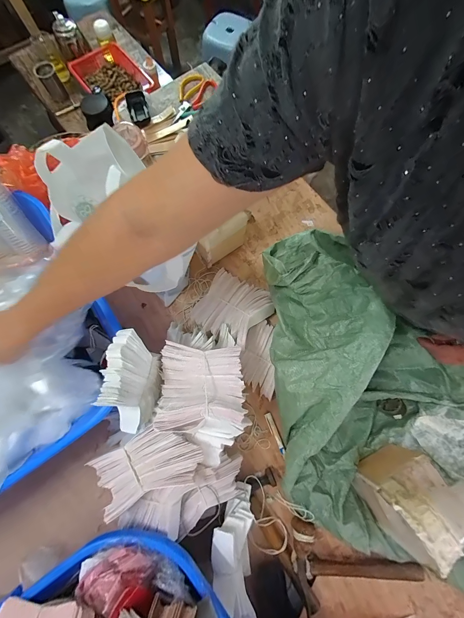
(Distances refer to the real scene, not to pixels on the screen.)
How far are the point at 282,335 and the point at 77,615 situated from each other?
47.5cm

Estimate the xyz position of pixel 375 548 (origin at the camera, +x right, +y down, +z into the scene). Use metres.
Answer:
(0.259, 0.432, 0.466)

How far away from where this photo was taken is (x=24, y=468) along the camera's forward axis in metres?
0.40

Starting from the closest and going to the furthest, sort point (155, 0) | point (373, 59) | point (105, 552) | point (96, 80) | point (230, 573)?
point (373, 59) < point (105, 552) < point (230, 573) < point (96, 80) < point (155, 0)

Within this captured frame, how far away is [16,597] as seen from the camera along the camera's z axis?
1.158ft

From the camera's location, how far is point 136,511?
41.1cm

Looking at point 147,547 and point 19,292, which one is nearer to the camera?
point 147,547

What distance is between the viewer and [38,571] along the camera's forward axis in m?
0.51

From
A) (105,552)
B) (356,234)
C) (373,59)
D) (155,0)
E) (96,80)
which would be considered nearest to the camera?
(373,59)

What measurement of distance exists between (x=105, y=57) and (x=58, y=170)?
3.695 feet

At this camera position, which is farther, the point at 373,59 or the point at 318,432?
the point at 318,432

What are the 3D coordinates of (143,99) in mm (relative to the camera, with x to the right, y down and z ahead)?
(-239, -567, 698)

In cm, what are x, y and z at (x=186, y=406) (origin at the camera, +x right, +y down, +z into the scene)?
(-7.0, 15.0, 39.7)

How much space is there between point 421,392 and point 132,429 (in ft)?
1.82

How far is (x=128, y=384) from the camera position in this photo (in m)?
0.38

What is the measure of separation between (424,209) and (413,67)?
96 millimetres

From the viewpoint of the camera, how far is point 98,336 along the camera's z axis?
555 millimetres

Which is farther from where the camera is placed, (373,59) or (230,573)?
(230,573)

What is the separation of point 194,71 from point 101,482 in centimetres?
99.8

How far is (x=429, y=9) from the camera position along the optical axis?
0.13m

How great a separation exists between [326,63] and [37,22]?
2.72 m

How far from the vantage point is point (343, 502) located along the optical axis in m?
0.47

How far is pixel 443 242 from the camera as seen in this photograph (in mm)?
217
